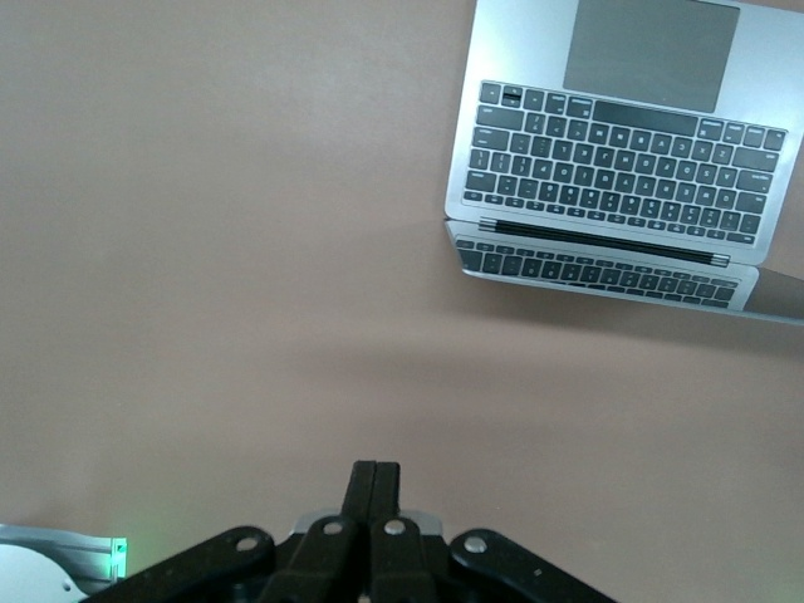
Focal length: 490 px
> With axes x right, y down, z forward, give the vector in cm that goes from the camera to the laptop.
(19.7, -15.5, 42.1)
